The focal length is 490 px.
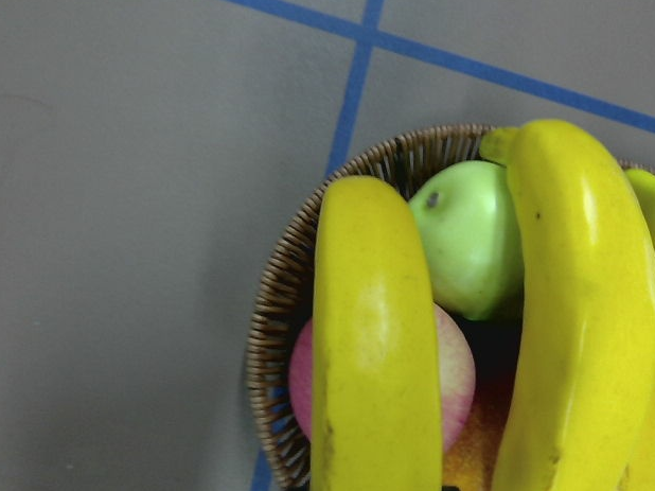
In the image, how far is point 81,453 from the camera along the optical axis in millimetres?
258

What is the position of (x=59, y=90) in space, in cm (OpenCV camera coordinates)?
(-14.6, -8.4, 26.6)

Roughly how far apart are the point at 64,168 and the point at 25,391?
0.394ft

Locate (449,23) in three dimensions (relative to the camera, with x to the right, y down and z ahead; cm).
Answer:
(7.4, -13.5, 29.7)

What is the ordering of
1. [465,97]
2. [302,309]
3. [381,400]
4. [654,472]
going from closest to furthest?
1. [381,400]
2. [654,472]
3. [302,309]
4. [465,97]

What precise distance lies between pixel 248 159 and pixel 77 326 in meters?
0.128

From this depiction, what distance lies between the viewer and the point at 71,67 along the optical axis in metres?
0.267

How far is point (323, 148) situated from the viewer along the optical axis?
0.929 ft

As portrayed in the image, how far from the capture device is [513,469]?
0.160 meters

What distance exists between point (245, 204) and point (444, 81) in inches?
5.53

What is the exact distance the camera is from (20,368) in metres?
0.256

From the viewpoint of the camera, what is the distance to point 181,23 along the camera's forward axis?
276 millimetres

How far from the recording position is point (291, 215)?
0.279 m

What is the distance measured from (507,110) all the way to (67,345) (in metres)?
0.285

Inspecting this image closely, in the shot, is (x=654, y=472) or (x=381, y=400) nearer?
(x=381, y=400)

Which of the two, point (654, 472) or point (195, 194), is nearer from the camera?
point (654, 472)

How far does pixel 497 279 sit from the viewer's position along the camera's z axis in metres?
0.193

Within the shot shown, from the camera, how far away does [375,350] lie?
0.446 feet

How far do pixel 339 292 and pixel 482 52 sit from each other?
0.730 ft

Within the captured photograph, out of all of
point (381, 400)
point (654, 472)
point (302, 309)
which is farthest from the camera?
point (302, 309)

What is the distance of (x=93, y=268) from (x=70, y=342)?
0.040 m

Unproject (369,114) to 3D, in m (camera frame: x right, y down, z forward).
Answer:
(0.025, -0.077, 0.288)

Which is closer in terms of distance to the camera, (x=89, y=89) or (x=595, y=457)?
(x=595, y=457)
